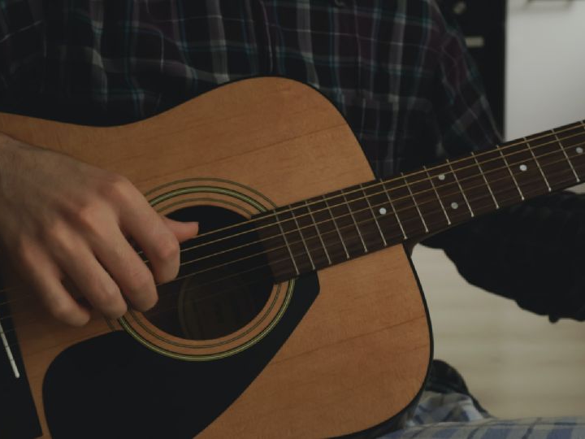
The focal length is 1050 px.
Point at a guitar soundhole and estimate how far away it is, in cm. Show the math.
Pixel: (214, 277)
Edges: (189, 339), (240, 215)
Apparent size = √((240 - 189)² + (339 - 215)²) = 134 px
Actual size ≈ 9.6 cm
Distance = focal length × actual size / apparent size = 1050 × 9.6 / 134 = 75.2 cm
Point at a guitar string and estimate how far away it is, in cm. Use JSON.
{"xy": [451, 162], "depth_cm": 78.8}
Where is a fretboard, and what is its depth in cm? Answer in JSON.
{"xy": [475, 184], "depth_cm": 78.3}
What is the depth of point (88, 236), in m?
0.652
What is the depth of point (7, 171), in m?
0.681
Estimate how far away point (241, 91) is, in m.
0.771
